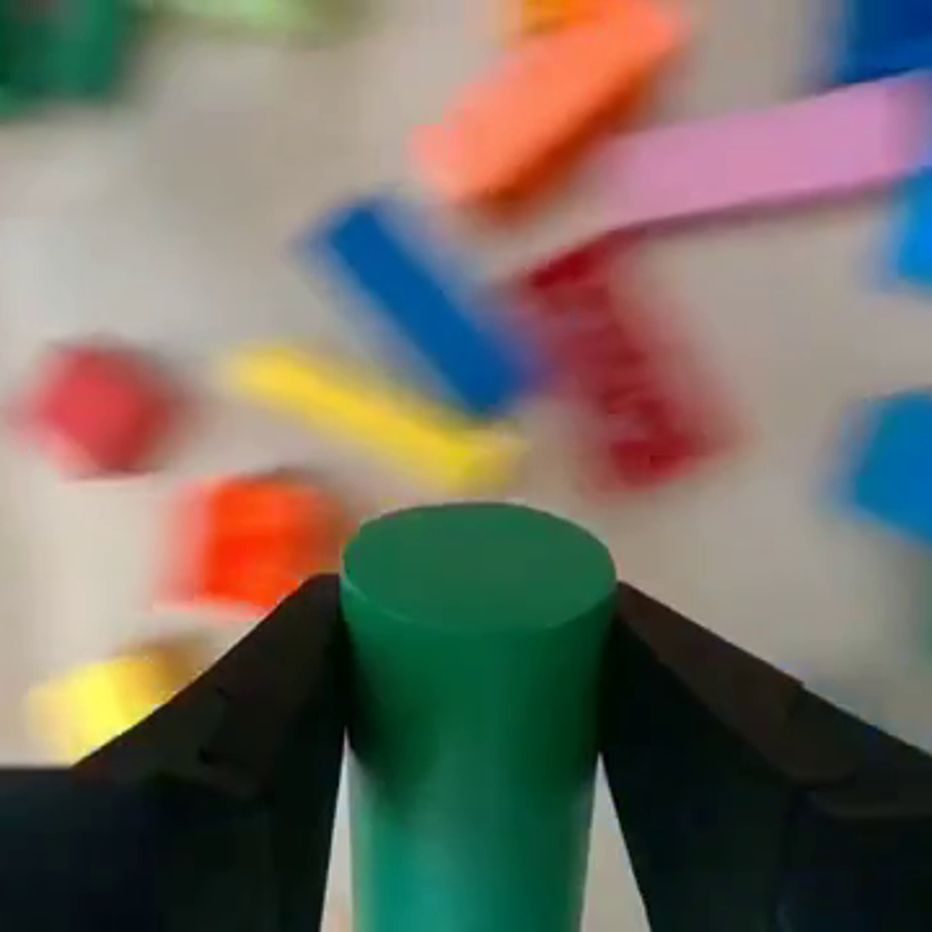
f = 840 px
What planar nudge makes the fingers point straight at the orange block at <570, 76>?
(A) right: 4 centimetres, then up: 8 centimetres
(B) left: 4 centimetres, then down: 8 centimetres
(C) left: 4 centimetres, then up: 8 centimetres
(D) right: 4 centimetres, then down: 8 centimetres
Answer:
A
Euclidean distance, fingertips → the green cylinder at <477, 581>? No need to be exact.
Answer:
2 centimetres
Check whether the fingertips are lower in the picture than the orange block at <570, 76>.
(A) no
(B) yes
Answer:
B
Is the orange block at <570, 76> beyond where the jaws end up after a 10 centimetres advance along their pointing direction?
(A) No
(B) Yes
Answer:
B
